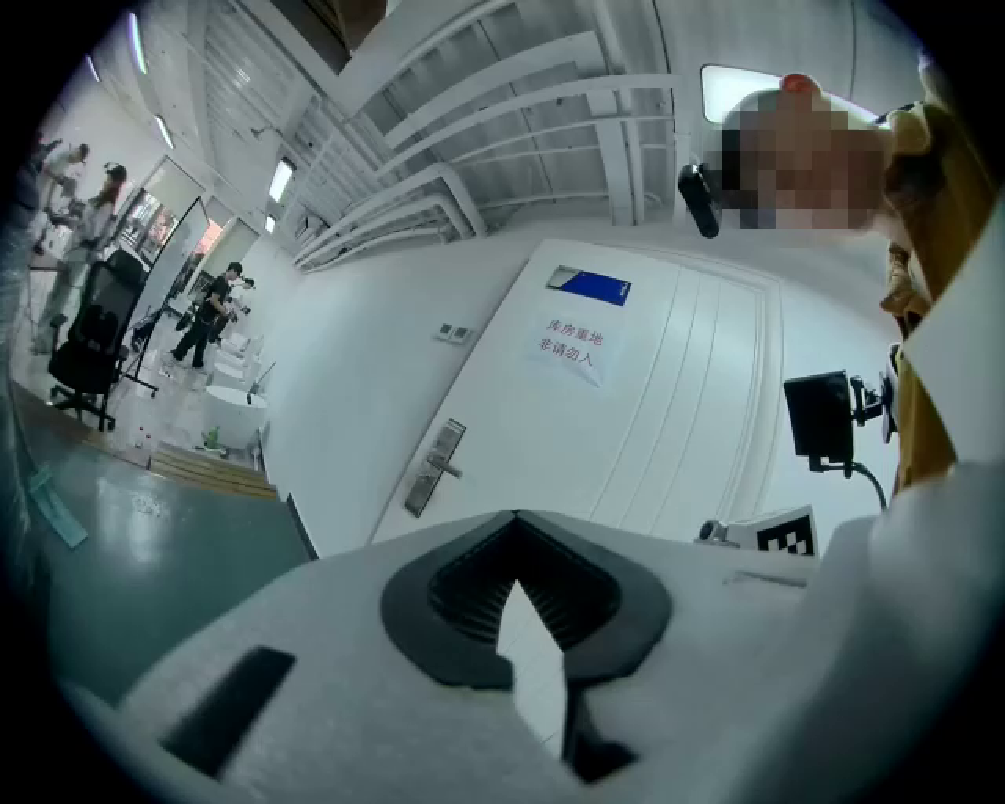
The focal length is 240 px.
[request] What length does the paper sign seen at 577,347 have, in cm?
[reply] About 27.9 cm.
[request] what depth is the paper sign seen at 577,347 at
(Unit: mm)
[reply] About 729 mm.
